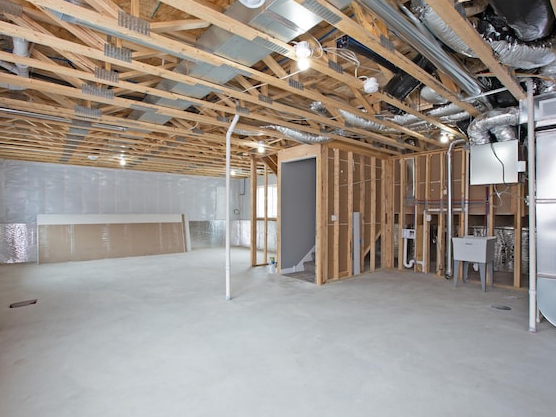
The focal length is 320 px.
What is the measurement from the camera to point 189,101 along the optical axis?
3.73m

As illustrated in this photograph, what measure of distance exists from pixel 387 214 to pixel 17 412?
6599mm

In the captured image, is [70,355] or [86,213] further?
[86,213]

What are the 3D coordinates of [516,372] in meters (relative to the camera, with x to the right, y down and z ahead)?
(1.88, 1.30, 2.54)

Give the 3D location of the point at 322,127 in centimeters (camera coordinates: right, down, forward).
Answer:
(72, -131, 516)

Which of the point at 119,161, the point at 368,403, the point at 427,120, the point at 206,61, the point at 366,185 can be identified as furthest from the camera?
the point at 119,161

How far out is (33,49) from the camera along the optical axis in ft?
9.30

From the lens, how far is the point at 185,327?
11.2ft

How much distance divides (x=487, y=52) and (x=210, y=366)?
132 inches

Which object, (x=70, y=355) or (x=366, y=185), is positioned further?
(x=366, y=185)

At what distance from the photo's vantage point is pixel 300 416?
6.43 ft

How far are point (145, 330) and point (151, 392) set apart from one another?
124 centimetres

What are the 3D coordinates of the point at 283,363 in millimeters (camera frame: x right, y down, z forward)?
(45, 1278, 2622)

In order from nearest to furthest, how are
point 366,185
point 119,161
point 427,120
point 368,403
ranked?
1. point 368,403
2. point 427,120
3. point 366,185
4. point 119,161

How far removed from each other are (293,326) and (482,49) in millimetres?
3058

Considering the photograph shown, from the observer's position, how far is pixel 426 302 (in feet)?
14.5

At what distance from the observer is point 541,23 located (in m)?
2.32

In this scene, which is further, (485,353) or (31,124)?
(31,124)

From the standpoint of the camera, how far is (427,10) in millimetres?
2278

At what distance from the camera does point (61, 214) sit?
8356 millimetres

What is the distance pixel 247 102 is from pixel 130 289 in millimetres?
3448

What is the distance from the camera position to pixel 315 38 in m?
2.85

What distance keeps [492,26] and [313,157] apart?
3617 millimetres
